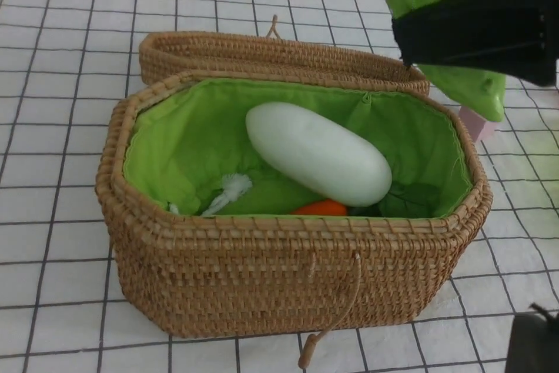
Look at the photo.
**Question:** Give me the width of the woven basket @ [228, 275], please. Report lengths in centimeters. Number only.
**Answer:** 24.8

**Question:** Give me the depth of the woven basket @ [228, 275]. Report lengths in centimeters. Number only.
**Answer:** 34.4

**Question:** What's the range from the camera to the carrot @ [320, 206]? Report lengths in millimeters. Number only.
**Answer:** 441

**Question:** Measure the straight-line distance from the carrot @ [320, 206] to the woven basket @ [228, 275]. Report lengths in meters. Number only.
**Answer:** 0.122

